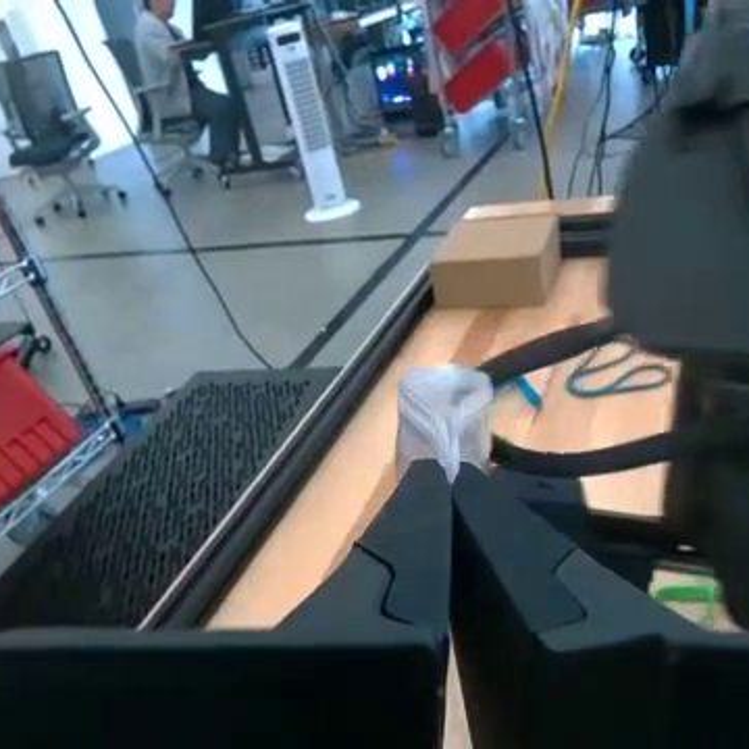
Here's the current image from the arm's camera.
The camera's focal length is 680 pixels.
Question: Tell me the distance from the viewpoint to the cardboard box at (x=498, y=256).
Answer: 614 millimetres.

Question: Would you mind estimating how wide the cardboard box at (x=498, y=256) is?
Answer: 118 millimetres.

